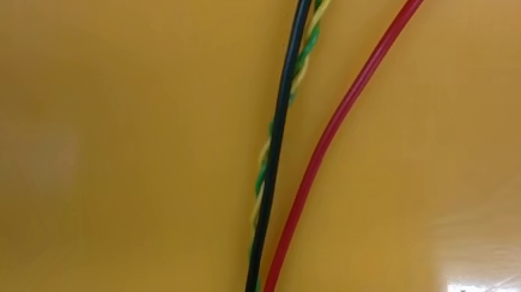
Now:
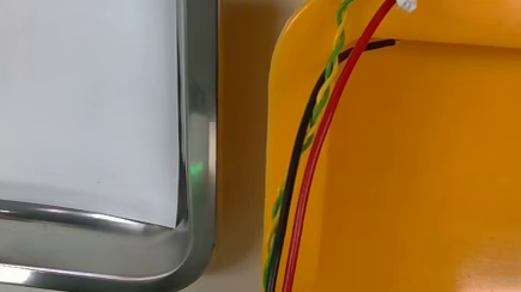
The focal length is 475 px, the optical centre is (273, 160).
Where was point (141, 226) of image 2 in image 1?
out of view
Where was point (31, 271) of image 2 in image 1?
out of view
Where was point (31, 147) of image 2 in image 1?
out of view
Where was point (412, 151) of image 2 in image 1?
out of view
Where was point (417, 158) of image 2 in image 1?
out of view
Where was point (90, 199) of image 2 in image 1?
out of view
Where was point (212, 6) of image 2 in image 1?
out of view
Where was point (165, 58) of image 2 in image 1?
out of view
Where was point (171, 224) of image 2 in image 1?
out of view
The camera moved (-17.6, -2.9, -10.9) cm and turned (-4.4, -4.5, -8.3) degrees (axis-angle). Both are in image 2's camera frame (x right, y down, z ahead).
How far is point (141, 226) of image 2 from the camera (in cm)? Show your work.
In image 1: out of view, so can't triangulate
Depth ~ 21.7 cm
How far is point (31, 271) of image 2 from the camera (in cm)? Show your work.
In image 1: out of view, so can't triangulate
Depth ~ 19.9 cm
